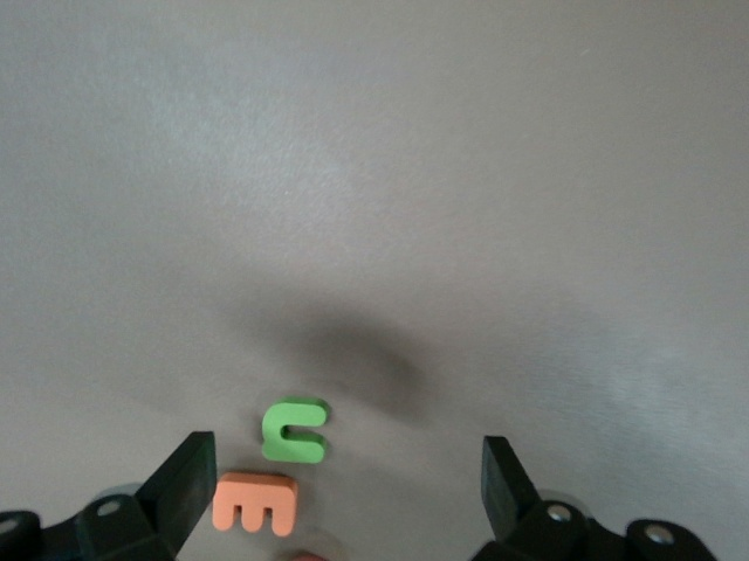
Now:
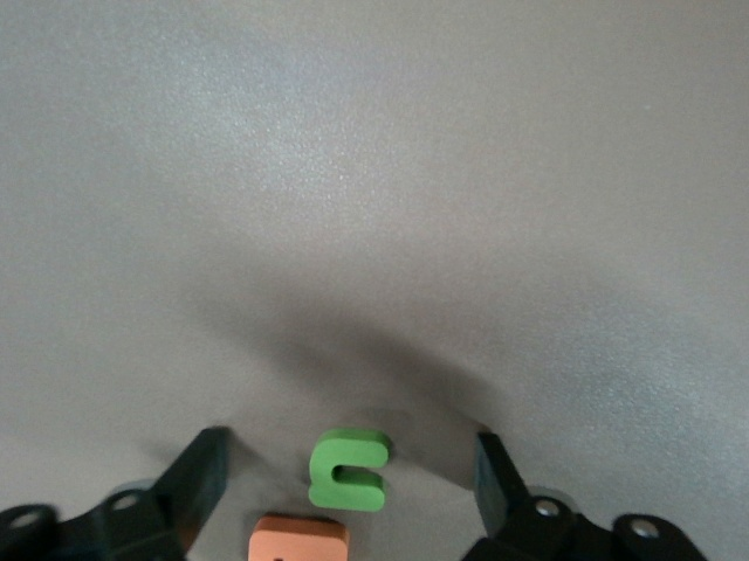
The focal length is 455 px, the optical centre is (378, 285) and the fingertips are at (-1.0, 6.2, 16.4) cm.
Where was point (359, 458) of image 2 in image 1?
[302, 419]
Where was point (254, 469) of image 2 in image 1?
[217, 430]
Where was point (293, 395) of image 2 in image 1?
[251, 370]
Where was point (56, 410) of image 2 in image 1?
[53, 386]
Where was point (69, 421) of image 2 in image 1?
[63, 394]
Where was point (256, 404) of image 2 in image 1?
[220, 378]
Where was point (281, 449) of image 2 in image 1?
[239, 412]
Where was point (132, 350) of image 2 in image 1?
[118, 335]
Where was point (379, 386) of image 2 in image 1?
[319, 361]
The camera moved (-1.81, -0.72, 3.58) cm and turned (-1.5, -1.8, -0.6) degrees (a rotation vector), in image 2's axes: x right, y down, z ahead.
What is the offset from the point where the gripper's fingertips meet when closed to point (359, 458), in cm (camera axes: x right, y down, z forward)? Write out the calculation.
In image 1: (302, 419)
Lens distortion: small
Corrected for the turn = (302, 419) rotated by (1.5, 1.8, 0.6) degrees = (316, 405)
Shift in y = 405 - 458 = -53 px
Pixels from centre = 405 - 285 = 120 px
Depth = (focal length * move down - pixels from centre * move ahead) / shift = (455 * (-0.72) - 120 * 3.58) / (-53) = (-327.6 - 429.6) / (-53) = -757.2 / (-53) = 14.3 cm
Right of the camera = (x - centre x) * depth / focal length = (359 - 378) * 14.3 / 455 = -0.6 cm
Down from the camera = (y - centre y) * depth / focal length = (458 - 285) * 14.3 / 455 = 5.4 cm
From the fingertips = (right, down, depth) - fingertips = (-0.6, 5.4, 14.3) - (-1.0, 6.2, 16.4) = (0.4, -0.8, -2.1) cm
If I closed now, would that point be between the fingertips? yes
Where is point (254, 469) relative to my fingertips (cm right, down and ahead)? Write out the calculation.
In image 1: (217, 430)
Lens distortion: small
Corrected for the turn = (217, 430) rotated by (1.5, 1.8, 0.6) degrees = (233, 414)
Shift in y = 414 - 469 = -55 px
Pixels from centre = 414 - 285 = 129 px
Depth = (focal length * move down - pixels from centre * move ahead) / shift = (455 * (-0.72) - 129 * 3.58) / (-55) = (-327.6 - 461.82) / (-55) = -789.42 / (-55) = 14.4 cm
Right of the camera = (x - centre x) * depth / focal length = (254 - 378) * 14.4 / 455 = -3.9 cm
Down from the camera = (y - centre y) * depth / focal length = (469 - 285) * 14.4 / 455 = 5.8 cm
From the fingertips = (right, down, depth) - fingertips = (-3.9, 5.8, 14.4) - (-1.0, 6.2, 16.4) = (-2.9, -0.4, -2.0) cm
If I closed now, would that point be between the fingertips? maybe
